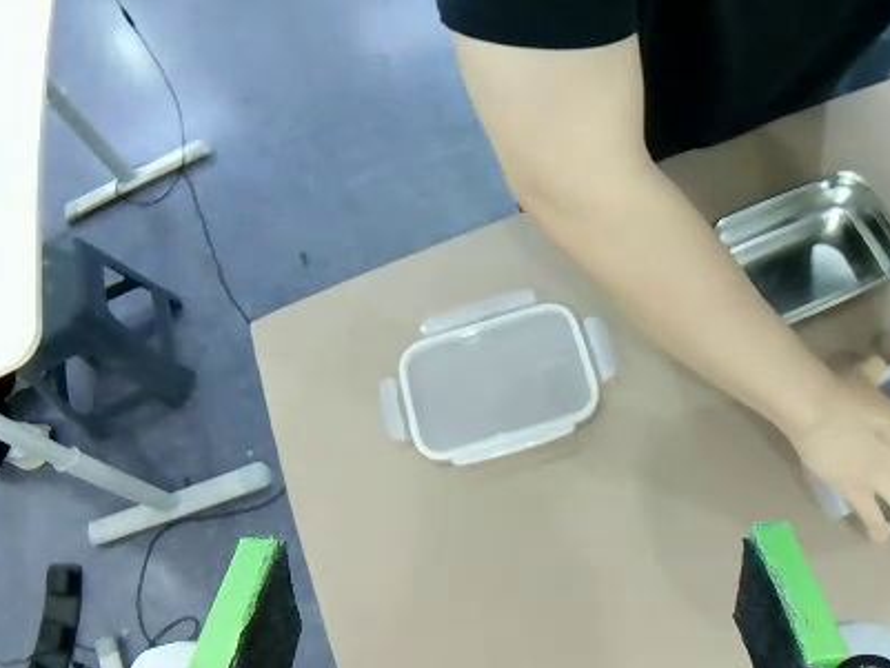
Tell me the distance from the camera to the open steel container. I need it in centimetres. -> 81.4
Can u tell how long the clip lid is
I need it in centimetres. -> 23.5
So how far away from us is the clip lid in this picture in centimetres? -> 79.6
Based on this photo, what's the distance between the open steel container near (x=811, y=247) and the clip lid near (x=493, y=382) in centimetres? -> 36.4
